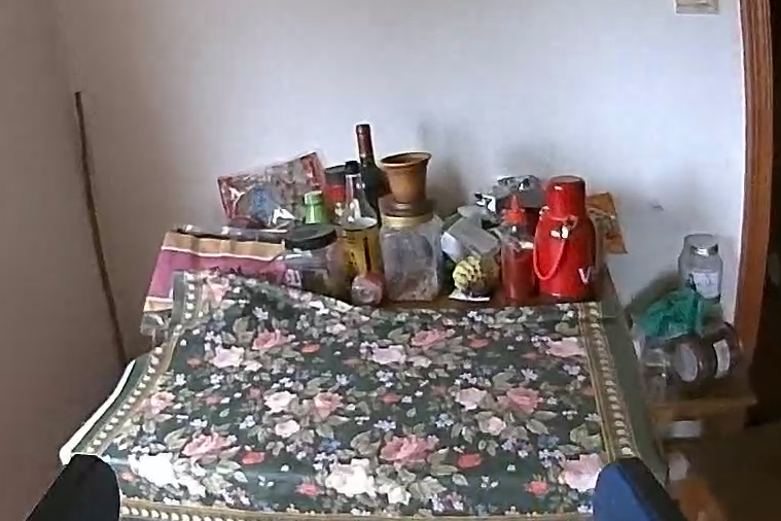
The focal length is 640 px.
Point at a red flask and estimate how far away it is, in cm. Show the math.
Pixel: (566, 244)
Opposite edges: (565, 176), (565, 301)
Apparent size = 301 - 176 = 125 px
True size: about 19.0 cm
Distance = focal length * true size / apparent size = 640 * 19.0 / 125 = 97.3 cm
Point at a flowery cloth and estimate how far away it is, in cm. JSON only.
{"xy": [286, 416], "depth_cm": 79.6}
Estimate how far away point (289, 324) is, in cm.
101.8
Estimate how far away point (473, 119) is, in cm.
120.3
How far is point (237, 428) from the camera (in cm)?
78.7
